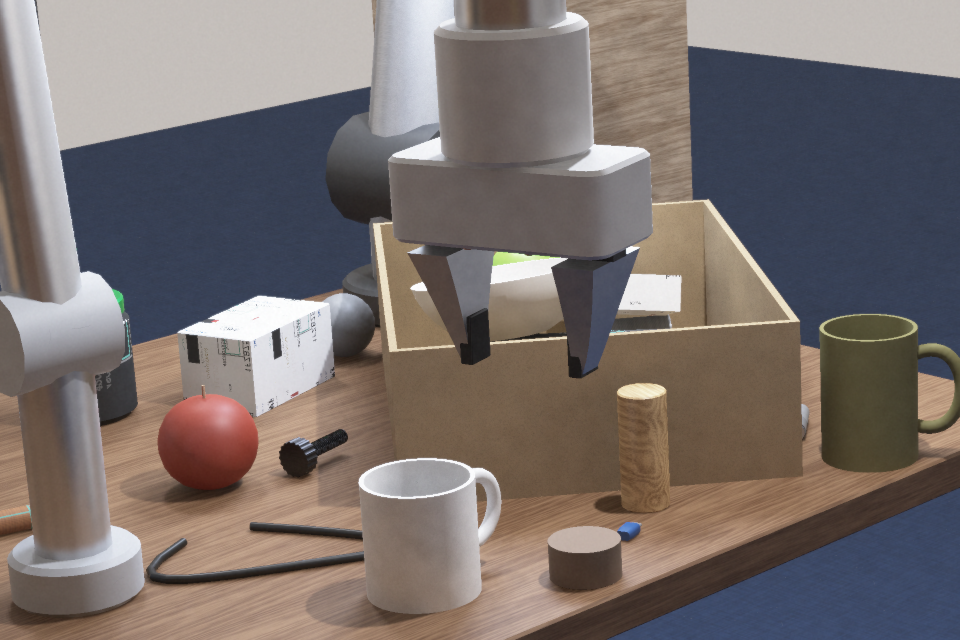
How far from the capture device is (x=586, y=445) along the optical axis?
173.3 cm

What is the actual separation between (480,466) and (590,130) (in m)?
0.656

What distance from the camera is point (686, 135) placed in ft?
12.129

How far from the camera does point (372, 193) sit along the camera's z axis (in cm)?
218.1

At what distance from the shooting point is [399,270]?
2.093 m

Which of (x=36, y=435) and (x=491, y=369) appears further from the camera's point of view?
(x=491, y=369)

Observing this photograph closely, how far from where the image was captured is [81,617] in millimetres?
1569

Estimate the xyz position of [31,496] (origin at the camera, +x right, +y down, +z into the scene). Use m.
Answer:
(-0.300, 0.118, 1.574)

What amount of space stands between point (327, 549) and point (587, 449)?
0.211 m

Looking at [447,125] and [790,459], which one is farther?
[790,459]

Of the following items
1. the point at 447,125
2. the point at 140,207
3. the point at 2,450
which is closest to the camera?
the point at 447,125

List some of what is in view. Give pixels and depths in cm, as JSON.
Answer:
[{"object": "plug", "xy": [629, 530], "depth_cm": 164.5}, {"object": "cap", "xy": [585, 557], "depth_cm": 155.9}]

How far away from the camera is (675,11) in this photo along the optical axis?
3.633 m

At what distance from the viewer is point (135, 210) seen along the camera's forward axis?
5916 millimetres

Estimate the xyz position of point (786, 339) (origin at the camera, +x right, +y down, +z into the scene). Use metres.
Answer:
(0.224, 0.014, 1.722)

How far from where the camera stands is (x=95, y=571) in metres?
1.562

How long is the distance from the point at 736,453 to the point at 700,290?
1.300 feet

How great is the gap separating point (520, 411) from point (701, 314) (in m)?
0.444
